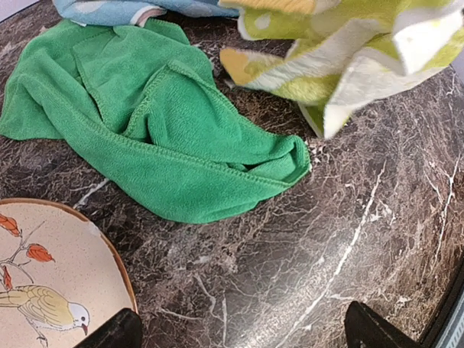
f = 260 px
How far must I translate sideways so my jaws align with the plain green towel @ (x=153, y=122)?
2.8 in to the left or so.
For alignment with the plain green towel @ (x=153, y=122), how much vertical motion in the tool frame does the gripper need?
Shift 2.0 in up to line up.
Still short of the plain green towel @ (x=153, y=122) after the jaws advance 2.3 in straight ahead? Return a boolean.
True
